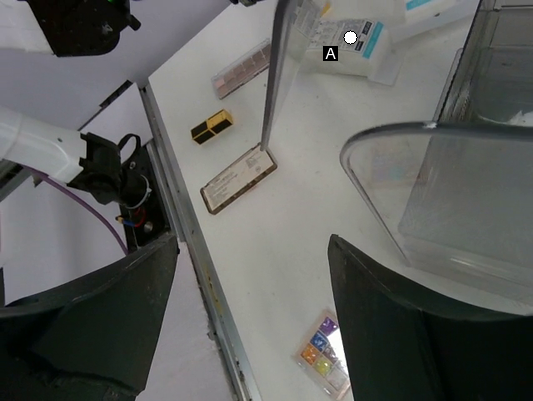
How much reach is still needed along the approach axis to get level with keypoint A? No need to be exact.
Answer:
Approx. 396 mm.
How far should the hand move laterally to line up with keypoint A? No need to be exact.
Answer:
Right 123 mm.
